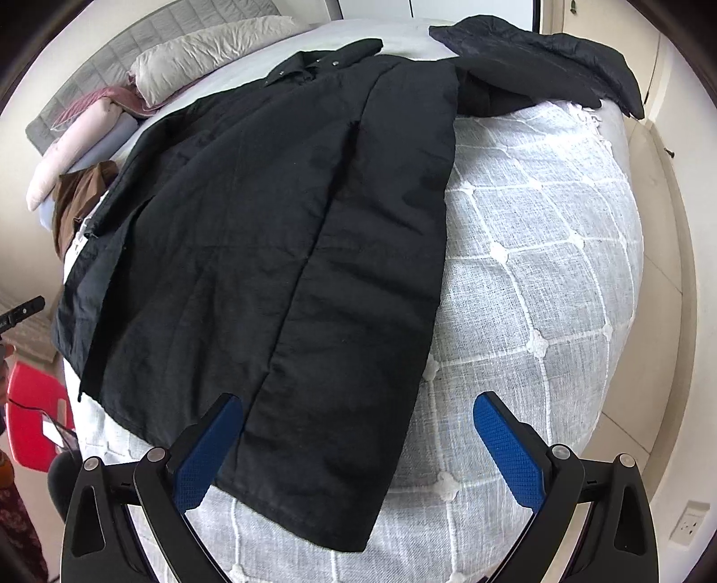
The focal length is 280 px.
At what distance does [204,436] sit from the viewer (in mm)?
77

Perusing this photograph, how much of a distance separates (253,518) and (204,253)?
0.701 feet

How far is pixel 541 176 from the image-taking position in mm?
208

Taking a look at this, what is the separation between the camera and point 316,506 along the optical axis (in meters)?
0.111

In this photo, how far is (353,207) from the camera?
7.51 inches

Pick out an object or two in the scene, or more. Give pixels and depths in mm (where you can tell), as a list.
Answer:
- white patterned bedspread (538,269): 172 mm
- dark quilted jacket (538,54)
- coat (269,224): 206 mm

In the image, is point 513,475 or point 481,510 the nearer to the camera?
point 513,475

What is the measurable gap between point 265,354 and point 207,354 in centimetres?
5.0

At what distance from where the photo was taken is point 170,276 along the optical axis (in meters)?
0.212

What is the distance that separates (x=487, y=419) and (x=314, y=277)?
12.9 cm

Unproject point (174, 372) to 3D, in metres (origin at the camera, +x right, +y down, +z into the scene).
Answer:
(-0.137, 0.044, 0.169)

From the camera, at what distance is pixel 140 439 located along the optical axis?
0.159m

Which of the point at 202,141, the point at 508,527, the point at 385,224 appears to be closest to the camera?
the point at 508,527

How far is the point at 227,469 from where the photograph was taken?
0.425 ft

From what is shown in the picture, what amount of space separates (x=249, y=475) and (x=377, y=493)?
70 millimetres

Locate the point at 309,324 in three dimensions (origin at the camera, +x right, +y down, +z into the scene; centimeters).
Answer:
(-2.9, 0.7, 16.2)

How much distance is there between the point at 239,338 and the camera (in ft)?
0.556

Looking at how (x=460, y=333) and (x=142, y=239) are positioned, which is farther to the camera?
(x=142, y=239)
